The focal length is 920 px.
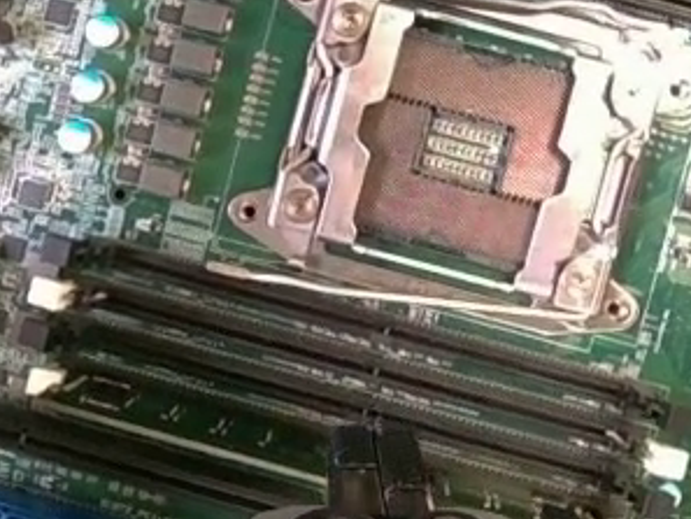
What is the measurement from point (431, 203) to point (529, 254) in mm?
26

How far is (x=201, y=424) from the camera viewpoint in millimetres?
227

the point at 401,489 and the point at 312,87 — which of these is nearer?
the point at 401,489

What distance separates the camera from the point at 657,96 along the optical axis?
0.218 meters

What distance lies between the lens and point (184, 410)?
8.87 inches

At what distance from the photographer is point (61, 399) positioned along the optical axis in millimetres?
209

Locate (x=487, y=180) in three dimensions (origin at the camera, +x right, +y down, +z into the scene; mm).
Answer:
(34, -19, 223)

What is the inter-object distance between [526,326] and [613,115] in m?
0.055

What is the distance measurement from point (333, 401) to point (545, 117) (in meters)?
0.086

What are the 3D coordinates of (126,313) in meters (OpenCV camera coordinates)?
(-0.053, 0.013, 0.223)

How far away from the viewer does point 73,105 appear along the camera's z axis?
0.731 feet

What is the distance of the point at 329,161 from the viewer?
0.707ft

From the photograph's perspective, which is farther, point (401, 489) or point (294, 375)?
point (294, 375)

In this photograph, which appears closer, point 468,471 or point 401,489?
point 401,489

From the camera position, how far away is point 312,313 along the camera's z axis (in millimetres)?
223

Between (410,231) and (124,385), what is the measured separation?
0.254 ft

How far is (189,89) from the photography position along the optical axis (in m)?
0.217

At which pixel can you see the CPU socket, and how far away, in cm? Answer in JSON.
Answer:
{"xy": [459, 150], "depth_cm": 22.2}
